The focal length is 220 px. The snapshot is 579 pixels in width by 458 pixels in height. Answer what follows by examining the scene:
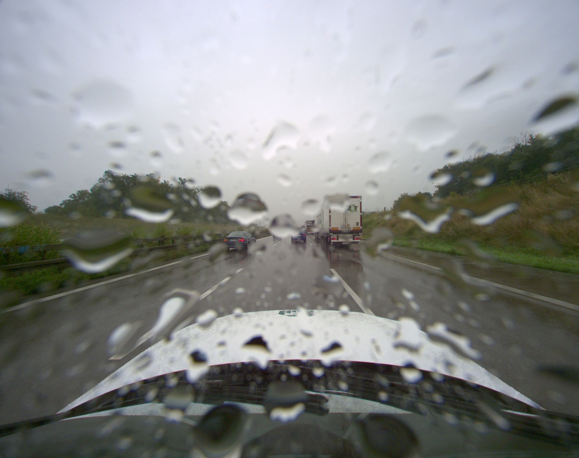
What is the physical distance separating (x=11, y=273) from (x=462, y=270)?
1302 centimetres

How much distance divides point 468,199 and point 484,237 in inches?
356

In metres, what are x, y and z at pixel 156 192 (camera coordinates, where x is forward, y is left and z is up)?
(76.36, 48.18, 12.25)

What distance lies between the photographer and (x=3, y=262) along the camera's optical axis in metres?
5.41

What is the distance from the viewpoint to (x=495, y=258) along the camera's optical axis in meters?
9.71

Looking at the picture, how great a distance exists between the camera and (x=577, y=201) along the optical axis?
1152 cm

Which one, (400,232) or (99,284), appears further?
(400,232)

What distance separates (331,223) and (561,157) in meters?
97.2

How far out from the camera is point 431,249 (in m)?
14.4

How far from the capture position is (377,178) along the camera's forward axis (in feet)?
53.8

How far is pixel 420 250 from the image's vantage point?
51.5ft

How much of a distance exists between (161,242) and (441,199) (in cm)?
2919

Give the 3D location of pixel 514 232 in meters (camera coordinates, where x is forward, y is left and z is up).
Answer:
(13.22, -13.45, -0.27)

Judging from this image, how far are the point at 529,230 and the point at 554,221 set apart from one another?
102 cm

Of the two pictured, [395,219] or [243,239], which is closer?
[243,239]

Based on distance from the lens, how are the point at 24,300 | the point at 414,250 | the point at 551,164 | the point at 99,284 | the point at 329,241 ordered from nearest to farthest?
the point at 24,300, the point at 99,284, the point at 414,250, the point at 329,241, the point at 551,164

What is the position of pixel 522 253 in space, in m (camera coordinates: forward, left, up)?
(10.71, -11.33, -1.27)

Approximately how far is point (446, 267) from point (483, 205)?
1344cm

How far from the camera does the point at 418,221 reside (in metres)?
25.2

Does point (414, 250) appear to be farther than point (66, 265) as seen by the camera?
Yes

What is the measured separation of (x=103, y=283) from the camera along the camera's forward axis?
646 centimetres

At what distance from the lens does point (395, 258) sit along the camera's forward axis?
10630mm

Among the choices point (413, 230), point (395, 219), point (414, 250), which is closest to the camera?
point (414, 250)
